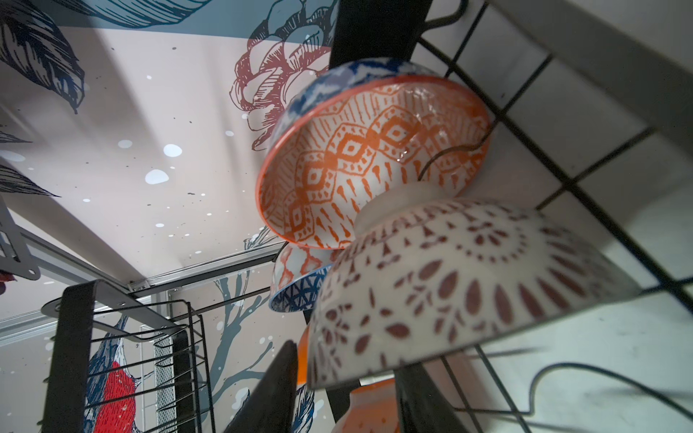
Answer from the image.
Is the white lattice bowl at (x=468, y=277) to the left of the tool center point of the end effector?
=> no
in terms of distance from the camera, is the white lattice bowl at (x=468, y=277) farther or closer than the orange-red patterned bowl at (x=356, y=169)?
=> closer
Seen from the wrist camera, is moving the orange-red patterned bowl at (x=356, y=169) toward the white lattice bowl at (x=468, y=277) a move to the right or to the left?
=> right
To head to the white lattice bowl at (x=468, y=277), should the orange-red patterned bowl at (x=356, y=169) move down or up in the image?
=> down
